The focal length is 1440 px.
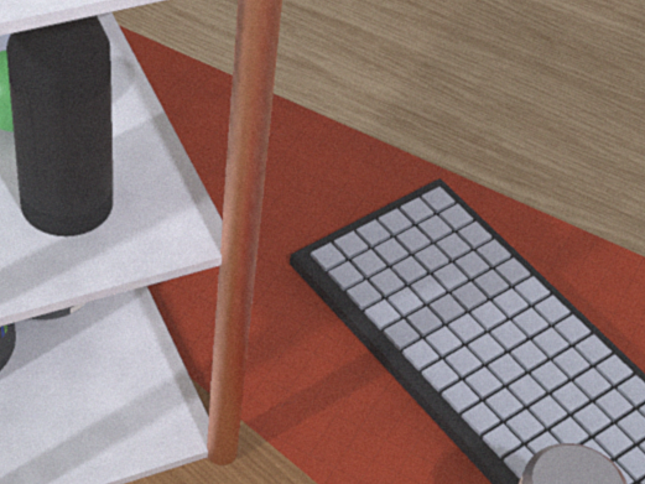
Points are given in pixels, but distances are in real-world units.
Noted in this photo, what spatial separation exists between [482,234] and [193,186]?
28.5cm

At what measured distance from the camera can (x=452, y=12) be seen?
2581 mm

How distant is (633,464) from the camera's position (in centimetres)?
86.0

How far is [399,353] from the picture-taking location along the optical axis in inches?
35.46

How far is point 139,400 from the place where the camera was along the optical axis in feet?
2.844

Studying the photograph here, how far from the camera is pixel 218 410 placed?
0.808 m

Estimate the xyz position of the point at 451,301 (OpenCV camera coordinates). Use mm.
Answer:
(83, 38, 929)

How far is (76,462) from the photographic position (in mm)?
834

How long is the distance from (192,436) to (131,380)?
55 millimetres

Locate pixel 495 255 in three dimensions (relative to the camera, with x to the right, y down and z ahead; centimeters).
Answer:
(11.4, 0.9, 95.9)

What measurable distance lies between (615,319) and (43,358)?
37.2cm

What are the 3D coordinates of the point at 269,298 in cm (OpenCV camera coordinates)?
(-3.5, 3.7, 93.7)

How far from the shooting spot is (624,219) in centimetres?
228.7

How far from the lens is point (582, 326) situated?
3.039 ft

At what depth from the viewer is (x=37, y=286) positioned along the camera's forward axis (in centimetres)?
69.2
